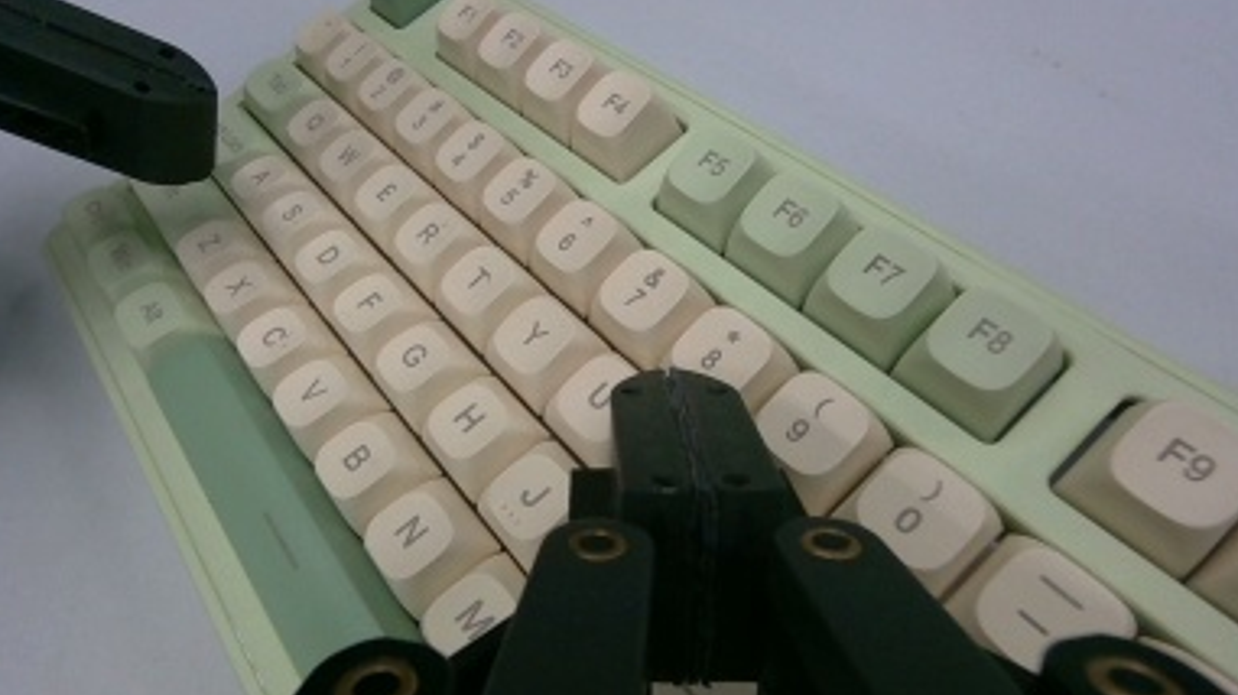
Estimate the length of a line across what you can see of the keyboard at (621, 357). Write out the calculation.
Actual size ~ 21.5 cm
Opposite edges: (88, 352), (1170, 363)
Size in the image = sqrt((1170 - 88)**2 + (363 - 352)**2) = 1082 px
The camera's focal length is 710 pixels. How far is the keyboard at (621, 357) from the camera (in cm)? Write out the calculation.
Depth = focal length * actual size / size in the image = 710 * 21.5 / 1082 = 14.1 cm
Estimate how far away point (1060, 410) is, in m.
0.10
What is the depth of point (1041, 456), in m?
0.10
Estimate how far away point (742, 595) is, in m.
0.07
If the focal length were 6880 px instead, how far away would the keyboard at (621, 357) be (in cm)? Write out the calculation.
Depth = focal length * actual size / size in the image = 6880 * 21.5 / 1082 = 136.7 cm
